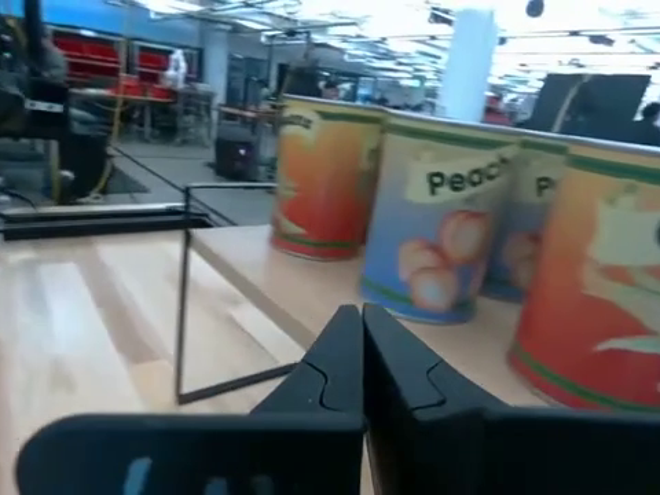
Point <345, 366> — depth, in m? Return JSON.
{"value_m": 0.072}
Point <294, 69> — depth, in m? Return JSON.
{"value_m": 4.770}
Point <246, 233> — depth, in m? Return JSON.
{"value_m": 0.319}
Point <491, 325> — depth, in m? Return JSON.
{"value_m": 0.234}
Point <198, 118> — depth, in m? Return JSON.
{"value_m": 4.888}
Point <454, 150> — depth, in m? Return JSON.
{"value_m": 0.201}
